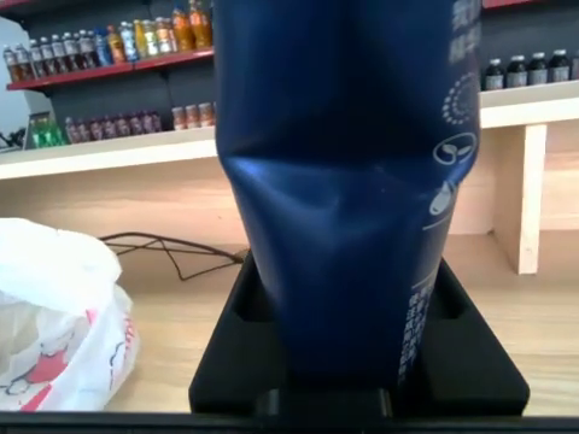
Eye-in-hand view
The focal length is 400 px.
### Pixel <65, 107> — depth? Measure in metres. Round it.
1.79

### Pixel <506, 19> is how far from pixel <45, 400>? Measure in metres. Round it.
1.68

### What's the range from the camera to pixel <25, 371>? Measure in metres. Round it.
0.38

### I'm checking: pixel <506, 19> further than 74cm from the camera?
yes

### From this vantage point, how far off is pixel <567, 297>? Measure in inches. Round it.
13

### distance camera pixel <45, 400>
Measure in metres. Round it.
0.26

